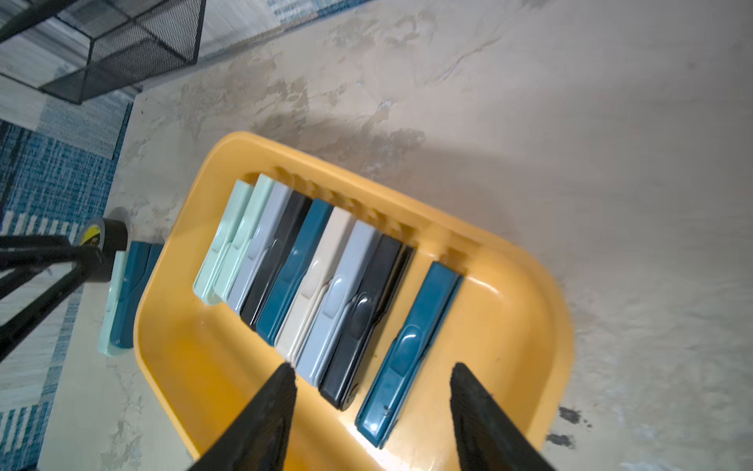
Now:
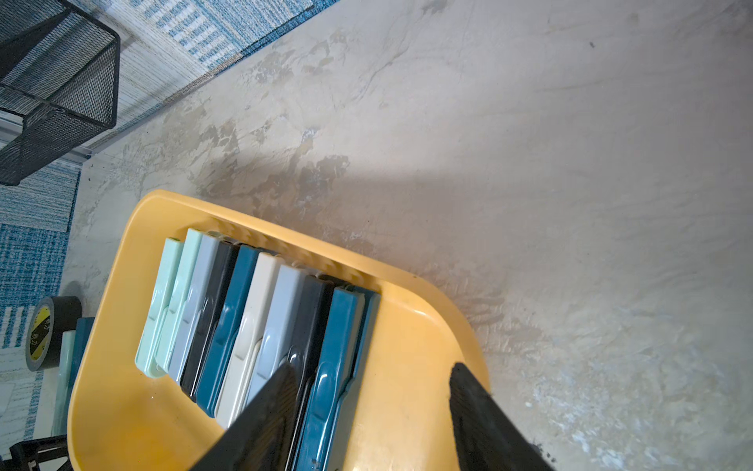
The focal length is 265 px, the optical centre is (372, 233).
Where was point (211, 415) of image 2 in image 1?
[270, 343]
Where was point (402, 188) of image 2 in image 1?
[476, 170]
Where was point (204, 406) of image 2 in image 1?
[264, 335]
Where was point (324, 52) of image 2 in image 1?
[410, 27]
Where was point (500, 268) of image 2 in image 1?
[565, 257]
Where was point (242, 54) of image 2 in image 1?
[318, 14]
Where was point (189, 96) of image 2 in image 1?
[258, 47]
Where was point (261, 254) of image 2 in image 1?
[336, 208]
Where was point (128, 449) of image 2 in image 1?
[184, 361]
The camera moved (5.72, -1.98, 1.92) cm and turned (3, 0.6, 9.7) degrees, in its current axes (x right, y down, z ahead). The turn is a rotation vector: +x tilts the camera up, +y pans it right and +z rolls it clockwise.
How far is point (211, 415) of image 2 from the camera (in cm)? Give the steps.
In image 1: (270, 343)
Lens distortion: small, but non-square pixels can throw off triangulation
Depth: about 22.4 cm
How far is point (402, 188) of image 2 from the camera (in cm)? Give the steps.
In image 1: (476, 170)
Lens distortion: small
Without the rotation = (476, 170) rotated by (-3, -0.6, -9.7) degrees = (461, 169)
Disparity in x = 461 - 402 = 59 px
Pixels from centre = 461 - 372 = 89 px
Depth = (focal length * move right - pixels from centre * move ahead) / disparity = (265 * 5.72 - 89 * 1.92) / 59 = (1515.8 - 170.88) / 59 = 1344.92 / 59 = 22.8 cm
